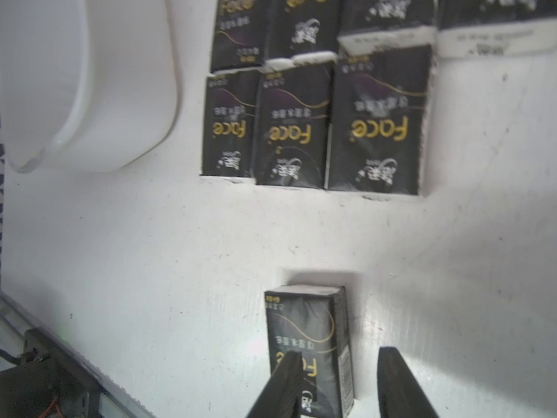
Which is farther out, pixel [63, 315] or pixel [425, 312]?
It would be pixel [63, 315].
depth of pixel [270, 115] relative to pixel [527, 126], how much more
0.052 m farther.
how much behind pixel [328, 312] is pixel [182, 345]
That's about 0.100 m.
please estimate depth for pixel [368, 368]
Looks like 0.128 m.
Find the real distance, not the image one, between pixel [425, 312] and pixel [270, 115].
Approximately 0.125 m.
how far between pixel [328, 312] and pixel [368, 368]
Straight line: 0.043 m.
